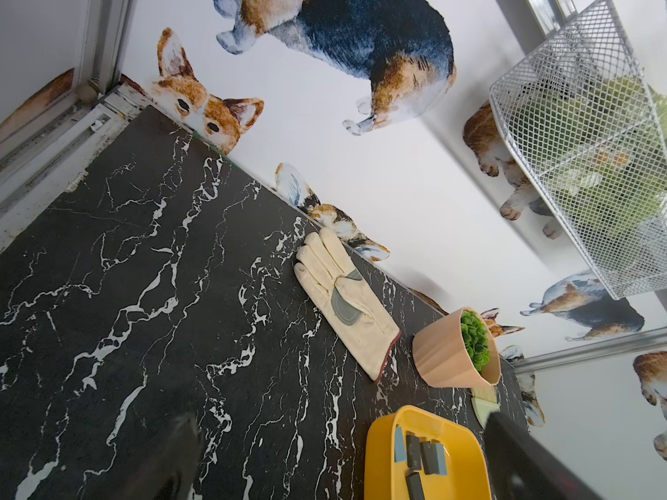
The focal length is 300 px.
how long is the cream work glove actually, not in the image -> 24.4 centimeters.
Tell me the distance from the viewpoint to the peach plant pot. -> 52.4 centimeters.
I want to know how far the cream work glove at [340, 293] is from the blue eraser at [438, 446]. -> 30.9 centimeters.
